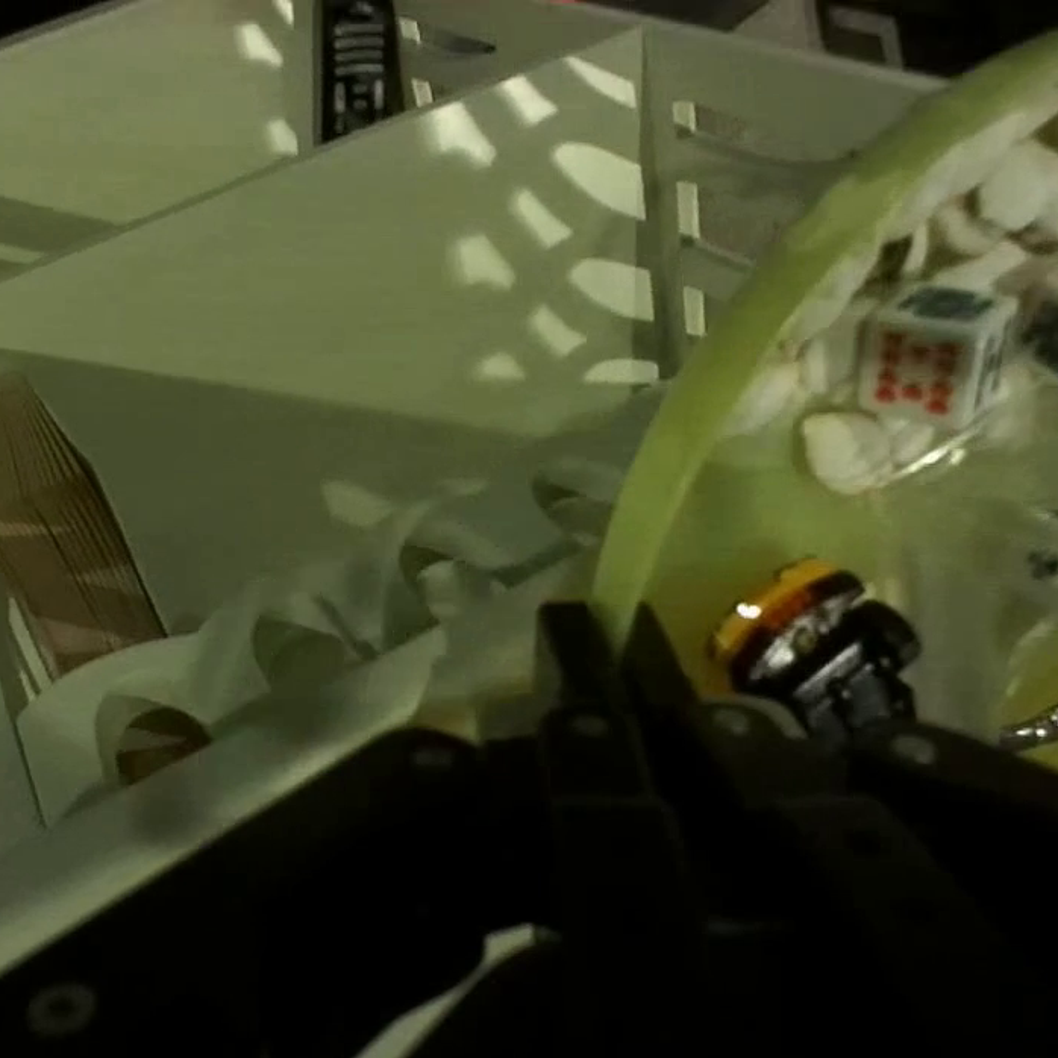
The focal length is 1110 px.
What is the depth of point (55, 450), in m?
0.420
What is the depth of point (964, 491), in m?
0.179
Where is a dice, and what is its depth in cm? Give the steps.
Location: (934, 331)
Edge pixels: (922, 419), (945, 287)
Size in pixels = √((945 - 922)² + (419 - 287)²) = 134 px
Actual size ≈ 2.0 cm
Depth = focal length × actual size / size in pixels = 1110 × 2.0 / 134 = 16.6 cm
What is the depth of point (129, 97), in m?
0.744
